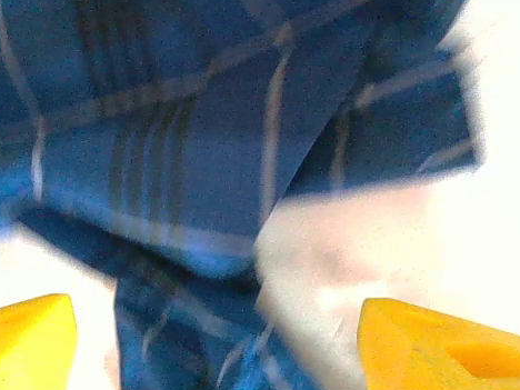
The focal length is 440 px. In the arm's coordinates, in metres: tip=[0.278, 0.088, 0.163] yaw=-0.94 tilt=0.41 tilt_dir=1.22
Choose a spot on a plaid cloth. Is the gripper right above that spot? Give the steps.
Plaid cloth: at (119, 65)
Where the gripper would land: (271, 215)
Error right in the image ≈ -0.088 m
Error up in the image ≈ 0.069 m
Image right, in the arm's axes = (cos(yaw), sin(yaw)) = (cos(-0.94), sin(-0.94)) = (0.590, -0.808)
Image up, in the arm's axes = (-sin(yaw), cos(yaw)) = (0.808, 0.590)
Move = error right * image right + error up * image up = -0.088 * (0.590, -0.808) + 0.069 * (0.808, 0.590) = (0.004, 0.112) m
Target = tip + move = (0.278, 0.088) + (0.004, 0.112) = (0.282, 0.200) m
Distance to move = sqrt(0.004^2 + 0.112^2) = 0.112 m
Lined up (within 0.02 m)? 0.112 >= 0.02, so no
